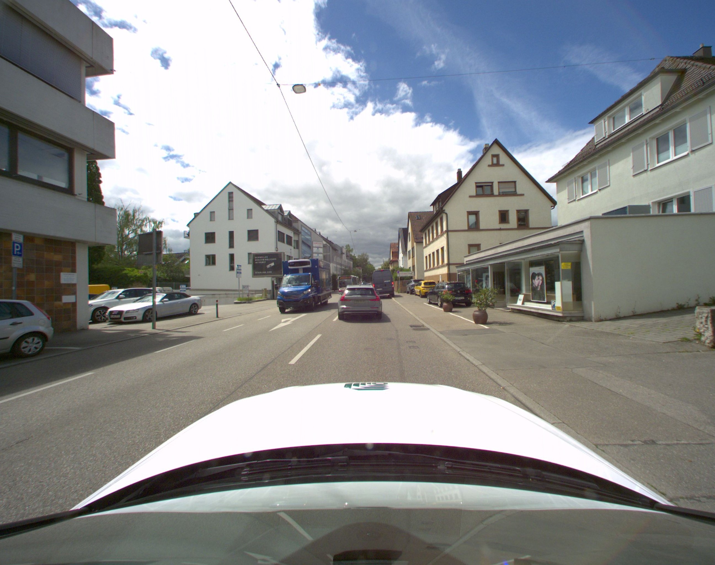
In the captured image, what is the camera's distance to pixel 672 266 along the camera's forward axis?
25.9 ft

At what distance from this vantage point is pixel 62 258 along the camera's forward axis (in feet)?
32.7

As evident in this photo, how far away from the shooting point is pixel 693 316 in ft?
17.6

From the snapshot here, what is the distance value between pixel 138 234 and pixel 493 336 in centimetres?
1376

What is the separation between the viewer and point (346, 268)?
262 ft

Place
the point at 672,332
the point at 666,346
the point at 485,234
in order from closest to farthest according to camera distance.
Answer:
the point at 666,346 → the point at 672,332 → the point at 485,234

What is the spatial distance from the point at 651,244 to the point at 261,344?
11.5 m

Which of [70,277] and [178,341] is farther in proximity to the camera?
[70,277]

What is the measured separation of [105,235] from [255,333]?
829 centimetres

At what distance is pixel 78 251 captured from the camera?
10.5 metres

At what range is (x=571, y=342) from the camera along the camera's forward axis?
19.9 ft

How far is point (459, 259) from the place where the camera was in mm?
23271

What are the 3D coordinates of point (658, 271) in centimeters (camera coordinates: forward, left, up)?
(791, -875, 29)

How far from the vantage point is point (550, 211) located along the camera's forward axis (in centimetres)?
2302

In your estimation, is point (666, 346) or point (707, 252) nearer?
point (666, 346)

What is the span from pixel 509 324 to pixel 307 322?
23.6ft

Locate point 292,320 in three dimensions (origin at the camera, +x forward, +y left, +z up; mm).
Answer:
(11359, 2968, -1670)

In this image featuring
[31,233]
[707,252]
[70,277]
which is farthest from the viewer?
[70,277]

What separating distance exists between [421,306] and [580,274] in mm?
8511

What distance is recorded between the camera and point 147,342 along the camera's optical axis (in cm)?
788

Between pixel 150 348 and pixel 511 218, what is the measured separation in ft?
83.8

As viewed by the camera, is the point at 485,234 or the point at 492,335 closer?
the point at 492,335

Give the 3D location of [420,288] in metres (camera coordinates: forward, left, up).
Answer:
(23.45, -5.10, -0.68)
